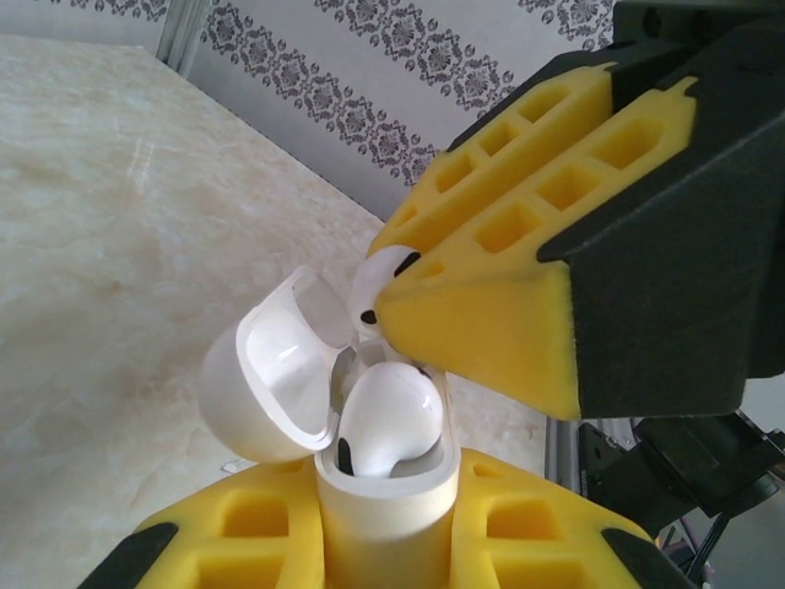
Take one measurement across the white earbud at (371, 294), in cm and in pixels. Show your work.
True size ≈ 2.0 cm
Edges: (355, 327), (397, 246)
Apparent size = √((397 − 355)² + (327 − 246)²) = 91 px
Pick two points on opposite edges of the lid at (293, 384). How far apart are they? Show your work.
True size ≈ 2.1 cm
Edges: (239, 323), (334, 431)
Apparent size = √((334 − 239)² + (431 − 323)²) = 144 px
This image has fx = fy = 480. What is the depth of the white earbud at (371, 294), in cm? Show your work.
Depth = focal length × true size / apparent size = 480 × 2.0 / 91 = 10.5 cm
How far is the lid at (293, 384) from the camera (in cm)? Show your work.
Depth = focal length × true size / apparent size = 480 × 2.1 / 144 = 7.0 cm
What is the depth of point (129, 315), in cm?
31.9
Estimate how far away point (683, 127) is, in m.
0.069
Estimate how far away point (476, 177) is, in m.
0.101
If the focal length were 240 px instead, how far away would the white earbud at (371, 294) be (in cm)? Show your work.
Depth = focal length × true size / apparent size = 240 × 2.0 / 91 = 5.3 cm
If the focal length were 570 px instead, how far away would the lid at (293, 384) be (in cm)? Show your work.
Depth = focal length × true size / apparent size = 570 × 2.1 / 144 = 8.3 cm
